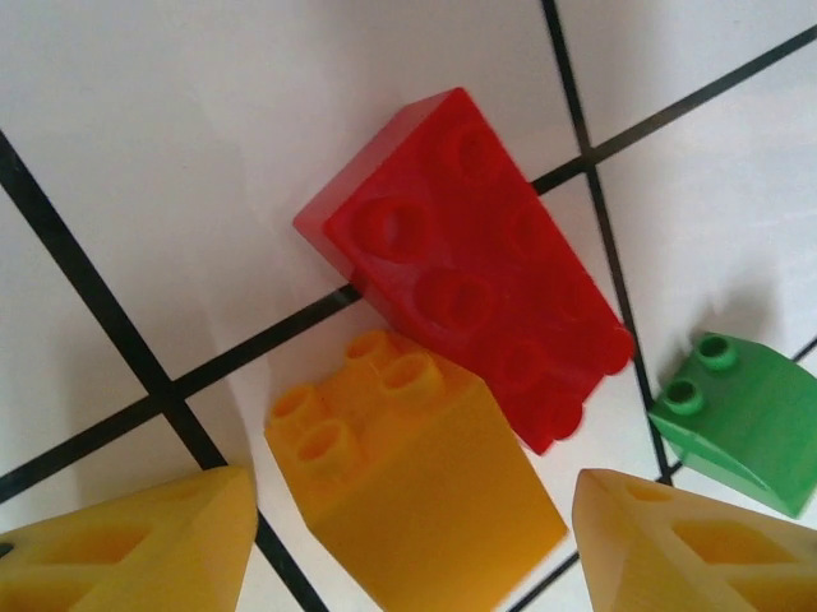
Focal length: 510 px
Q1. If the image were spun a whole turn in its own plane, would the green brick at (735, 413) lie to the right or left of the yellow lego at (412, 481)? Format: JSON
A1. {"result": "right"}

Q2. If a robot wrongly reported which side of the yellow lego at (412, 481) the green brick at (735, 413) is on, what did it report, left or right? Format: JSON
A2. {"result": "left"}

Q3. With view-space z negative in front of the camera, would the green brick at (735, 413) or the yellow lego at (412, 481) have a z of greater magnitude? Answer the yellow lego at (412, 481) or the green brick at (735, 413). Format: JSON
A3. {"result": "the green brick"}

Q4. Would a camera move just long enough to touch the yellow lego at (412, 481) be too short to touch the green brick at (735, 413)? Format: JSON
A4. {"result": "yes"}

